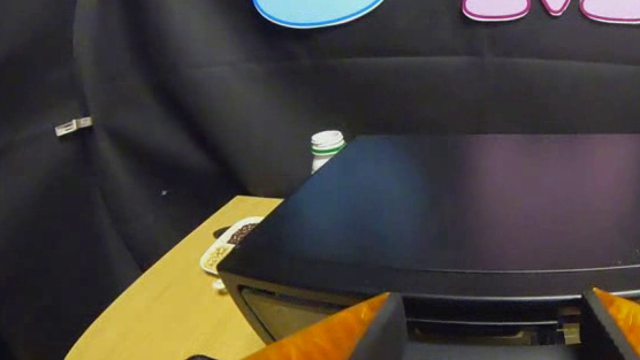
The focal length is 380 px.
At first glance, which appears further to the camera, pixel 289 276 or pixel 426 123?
pixel 426 123

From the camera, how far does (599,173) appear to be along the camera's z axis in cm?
21.7

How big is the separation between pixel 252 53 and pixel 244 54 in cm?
2.0

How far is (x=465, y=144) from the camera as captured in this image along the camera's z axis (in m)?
0.317

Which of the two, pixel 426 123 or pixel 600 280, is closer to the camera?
pixel 600 280

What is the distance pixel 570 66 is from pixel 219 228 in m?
0.734

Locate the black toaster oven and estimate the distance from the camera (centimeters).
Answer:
(508, 216), 20.0 centimeters

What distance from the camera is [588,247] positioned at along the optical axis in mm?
154

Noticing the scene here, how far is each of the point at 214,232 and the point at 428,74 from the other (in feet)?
1.672

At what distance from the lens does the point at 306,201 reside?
0.273 m

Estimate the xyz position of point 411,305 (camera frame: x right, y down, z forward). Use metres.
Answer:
(0.038, 0.068, 0.165)

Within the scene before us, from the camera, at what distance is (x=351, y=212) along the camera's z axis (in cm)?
24.7

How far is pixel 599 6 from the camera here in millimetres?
459

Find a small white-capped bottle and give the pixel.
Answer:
(327, 146)

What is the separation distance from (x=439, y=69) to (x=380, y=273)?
546 millimetres

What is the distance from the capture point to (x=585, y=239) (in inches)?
6.29

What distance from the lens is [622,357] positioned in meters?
0.072

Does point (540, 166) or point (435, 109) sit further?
point (435, 109)

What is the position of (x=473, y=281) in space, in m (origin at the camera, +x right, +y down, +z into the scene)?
(0.067, 0.056, 0.161)
